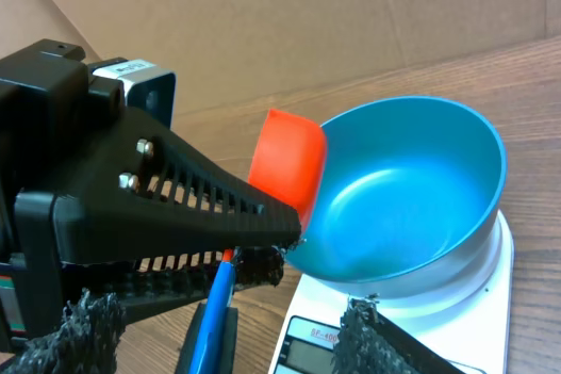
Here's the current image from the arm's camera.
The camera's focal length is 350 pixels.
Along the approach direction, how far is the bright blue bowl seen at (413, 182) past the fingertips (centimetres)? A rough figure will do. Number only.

20

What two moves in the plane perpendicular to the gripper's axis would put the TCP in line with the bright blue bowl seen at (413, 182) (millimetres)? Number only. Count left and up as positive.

-153, -46

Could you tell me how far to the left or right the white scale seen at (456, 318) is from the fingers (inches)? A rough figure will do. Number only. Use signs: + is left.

-6

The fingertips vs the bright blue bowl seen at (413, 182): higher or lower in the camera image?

lower

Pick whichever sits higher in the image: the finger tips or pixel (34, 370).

the finger tips

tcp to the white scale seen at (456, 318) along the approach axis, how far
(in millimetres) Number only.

101

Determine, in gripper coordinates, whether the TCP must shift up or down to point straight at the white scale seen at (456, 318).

down

